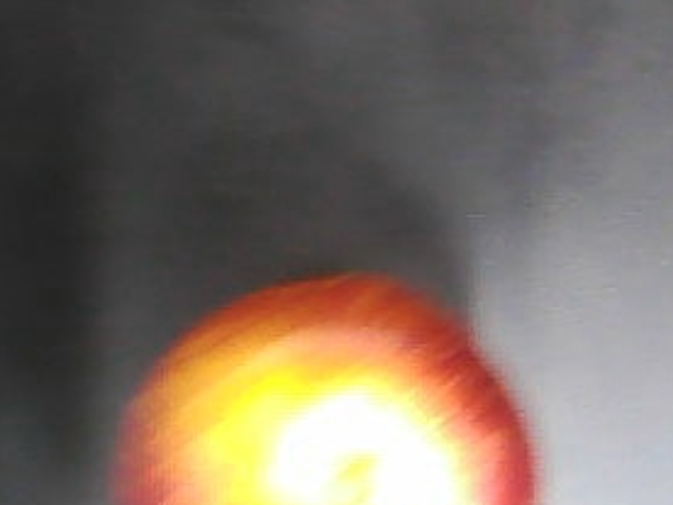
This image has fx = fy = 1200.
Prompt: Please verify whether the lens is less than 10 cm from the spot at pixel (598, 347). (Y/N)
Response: N.

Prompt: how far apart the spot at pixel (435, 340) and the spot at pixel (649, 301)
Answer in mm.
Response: Roughly 70 mm.

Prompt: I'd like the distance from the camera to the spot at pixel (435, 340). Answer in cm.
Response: Roughly 19.4 cm.

